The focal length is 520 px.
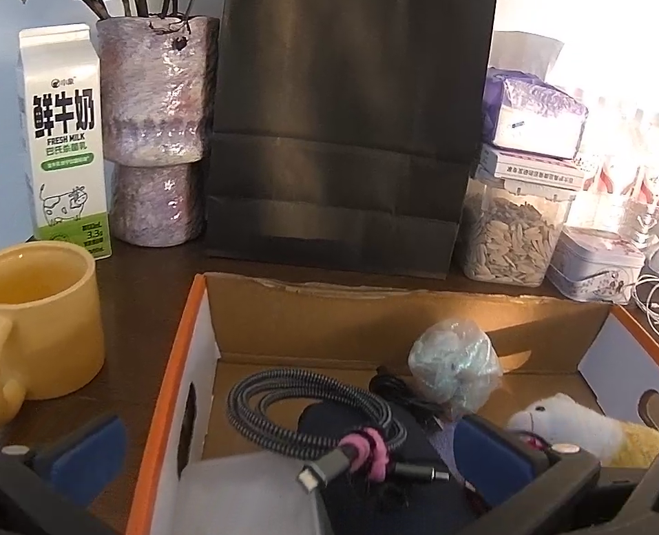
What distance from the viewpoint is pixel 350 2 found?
43.7cm

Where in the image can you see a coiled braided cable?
(295,405)

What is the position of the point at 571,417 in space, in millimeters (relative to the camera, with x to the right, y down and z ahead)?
(137, 81, 256)

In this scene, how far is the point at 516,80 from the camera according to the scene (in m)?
0.433

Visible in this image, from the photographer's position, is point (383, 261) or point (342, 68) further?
point (383, 261)

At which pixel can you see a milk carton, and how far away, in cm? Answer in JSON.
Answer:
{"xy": [64, 143], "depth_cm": 41.5}

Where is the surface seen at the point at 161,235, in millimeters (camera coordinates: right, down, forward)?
(-176, -35, 520)

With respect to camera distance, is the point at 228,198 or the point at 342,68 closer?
the point at 342,68

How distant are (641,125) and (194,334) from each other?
60.8 cm

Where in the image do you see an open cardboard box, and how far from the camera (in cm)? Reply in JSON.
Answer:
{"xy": [184, 370], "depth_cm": 25.5}

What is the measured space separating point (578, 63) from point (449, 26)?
0.233m

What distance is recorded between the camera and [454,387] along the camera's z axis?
0.318m

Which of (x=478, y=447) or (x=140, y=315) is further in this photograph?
(x=140, y=315)

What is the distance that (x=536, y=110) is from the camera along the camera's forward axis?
1.467 feet

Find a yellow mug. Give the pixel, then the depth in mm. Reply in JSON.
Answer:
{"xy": [36, 322], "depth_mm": 273}

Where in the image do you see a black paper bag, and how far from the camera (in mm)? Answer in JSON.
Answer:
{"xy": [350, 109], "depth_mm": 474}

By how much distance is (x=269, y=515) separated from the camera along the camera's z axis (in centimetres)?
19.5

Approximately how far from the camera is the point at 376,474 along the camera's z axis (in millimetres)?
214

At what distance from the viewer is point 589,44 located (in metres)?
0.542

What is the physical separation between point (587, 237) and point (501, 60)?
22.3 cm

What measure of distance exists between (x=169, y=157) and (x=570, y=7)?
1.648 feet

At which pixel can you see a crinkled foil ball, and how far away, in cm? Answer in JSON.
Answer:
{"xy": [456, 363], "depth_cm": 31.7}

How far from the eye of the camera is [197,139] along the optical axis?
0.486 m
